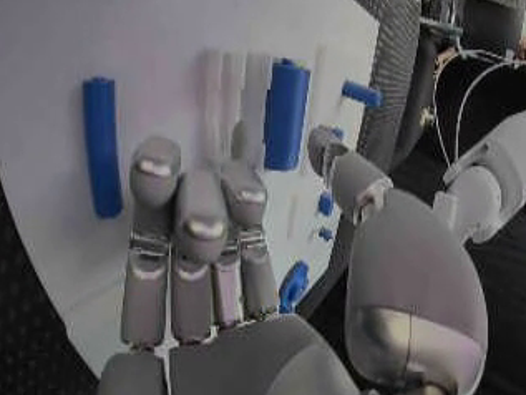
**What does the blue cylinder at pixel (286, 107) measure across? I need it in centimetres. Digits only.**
2.4

